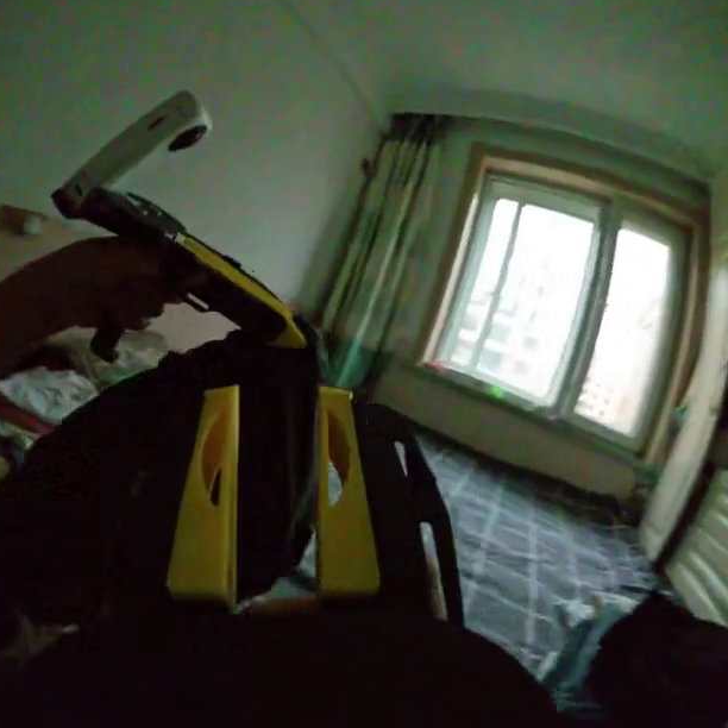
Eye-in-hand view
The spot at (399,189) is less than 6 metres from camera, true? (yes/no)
Yes.

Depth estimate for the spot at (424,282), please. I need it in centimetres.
Around 230.6 centimetres.

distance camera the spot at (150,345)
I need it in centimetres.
Around 121.6 centimetres.

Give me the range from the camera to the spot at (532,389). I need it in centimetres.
Around 223.9 centimetres.

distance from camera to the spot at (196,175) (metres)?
Around 1.326 metres.

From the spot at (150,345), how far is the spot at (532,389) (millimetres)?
Around 2325 millimetres.

